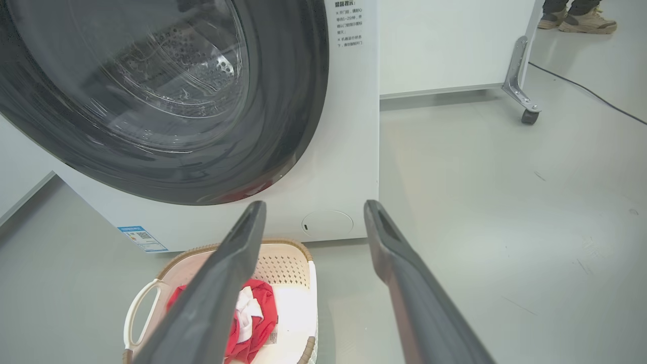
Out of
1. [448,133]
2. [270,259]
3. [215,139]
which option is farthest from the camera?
[448,133]

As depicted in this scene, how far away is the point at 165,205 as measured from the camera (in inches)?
19.20

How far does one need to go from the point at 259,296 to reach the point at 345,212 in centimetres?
23.5

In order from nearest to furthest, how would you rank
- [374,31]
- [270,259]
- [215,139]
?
[374,31]
[215,139]
[270,259]

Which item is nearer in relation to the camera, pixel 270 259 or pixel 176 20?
pixel 176 20

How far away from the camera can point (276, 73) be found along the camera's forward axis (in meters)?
0.301

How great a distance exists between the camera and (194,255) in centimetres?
45.4

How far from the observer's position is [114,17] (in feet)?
1.021

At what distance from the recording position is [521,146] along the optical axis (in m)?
0.740

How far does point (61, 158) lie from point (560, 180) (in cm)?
106.9

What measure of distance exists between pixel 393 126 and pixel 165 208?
802 mm

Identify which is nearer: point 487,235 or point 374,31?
point 374,31

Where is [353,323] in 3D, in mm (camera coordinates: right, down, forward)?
(55, 230, 463)

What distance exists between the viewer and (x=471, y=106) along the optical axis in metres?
0.956

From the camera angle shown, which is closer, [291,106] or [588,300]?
[291,106]

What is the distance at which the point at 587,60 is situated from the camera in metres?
1.084

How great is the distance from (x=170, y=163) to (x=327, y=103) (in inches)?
11.11

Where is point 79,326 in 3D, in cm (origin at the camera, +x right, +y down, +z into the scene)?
(-56.6, 29.1, 54.7)

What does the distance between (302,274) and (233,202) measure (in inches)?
7.60

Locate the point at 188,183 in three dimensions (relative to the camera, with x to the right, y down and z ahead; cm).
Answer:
(-23.0, -3.0, 42.2)

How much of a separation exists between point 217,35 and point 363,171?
285 mm

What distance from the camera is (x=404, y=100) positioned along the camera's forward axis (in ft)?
3.603

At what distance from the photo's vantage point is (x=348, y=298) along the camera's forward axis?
0.500m
